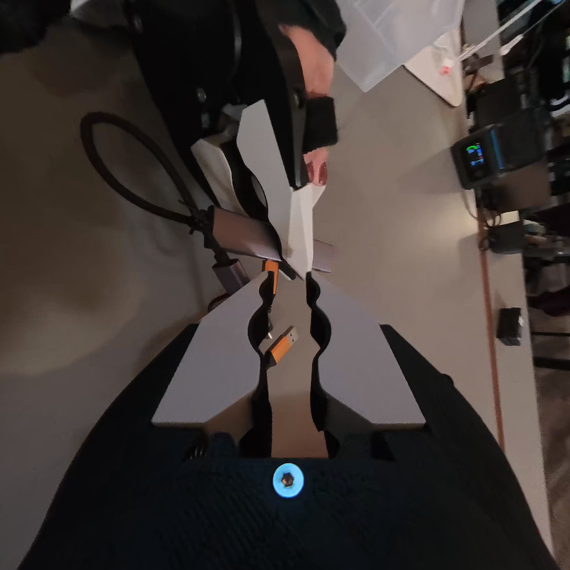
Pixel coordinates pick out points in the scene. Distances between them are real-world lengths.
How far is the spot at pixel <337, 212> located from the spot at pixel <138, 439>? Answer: 26.6cm
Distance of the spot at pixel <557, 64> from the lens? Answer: 169.5cm
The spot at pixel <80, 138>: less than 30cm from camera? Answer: yes
